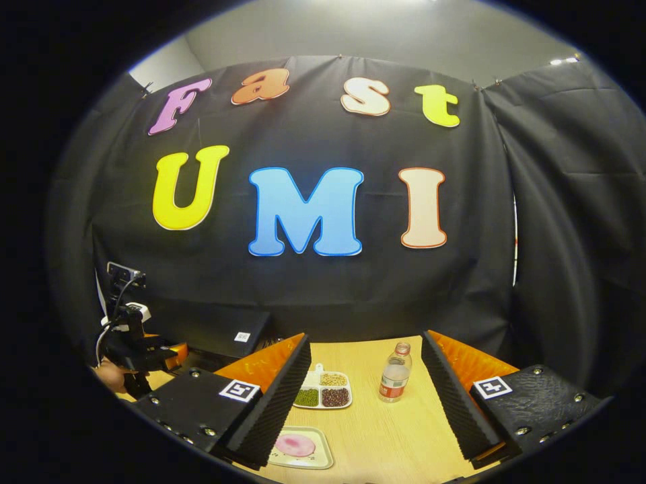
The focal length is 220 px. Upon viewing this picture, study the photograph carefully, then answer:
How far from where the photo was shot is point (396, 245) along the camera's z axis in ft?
1.946

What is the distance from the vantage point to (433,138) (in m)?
0.531

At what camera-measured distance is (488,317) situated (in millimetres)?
560

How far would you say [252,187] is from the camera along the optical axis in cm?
59.1

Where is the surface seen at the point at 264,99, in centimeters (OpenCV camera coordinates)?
(-22.3, -53.2, 54.7)

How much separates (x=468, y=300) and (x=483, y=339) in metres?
0.217

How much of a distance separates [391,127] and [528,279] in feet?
2.409

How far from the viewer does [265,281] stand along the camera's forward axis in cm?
63.3

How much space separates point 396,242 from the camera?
0.591 m

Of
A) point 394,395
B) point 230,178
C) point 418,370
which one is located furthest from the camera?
point 230,178

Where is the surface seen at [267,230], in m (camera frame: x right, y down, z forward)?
(-0.161, -0.038, 0.604)

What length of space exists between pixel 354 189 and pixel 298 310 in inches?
17.63

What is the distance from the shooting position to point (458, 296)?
1.959 feet

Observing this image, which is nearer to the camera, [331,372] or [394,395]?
[394,395]

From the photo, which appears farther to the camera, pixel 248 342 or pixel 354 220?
pixel 354 220

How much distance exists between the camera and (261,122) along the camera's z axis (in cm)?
56.1

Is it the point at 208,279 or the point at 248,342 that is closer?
the point at 248,342

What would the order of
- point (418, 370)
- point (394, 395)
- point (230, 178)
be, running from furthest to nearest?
point (230, 178)
point (418, 370)
point (394, 395)

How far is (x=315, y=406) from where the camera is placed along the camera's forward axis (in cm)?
36.1

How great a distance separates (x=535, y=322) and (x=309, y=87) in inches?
46.73

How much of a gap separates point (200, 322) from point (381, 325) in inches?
21.78

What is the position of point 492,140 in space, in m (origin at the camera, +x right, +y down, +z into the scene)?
(0.566, -0.421, 0.492)

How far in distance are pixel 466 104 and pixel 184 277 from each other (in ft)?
4.042
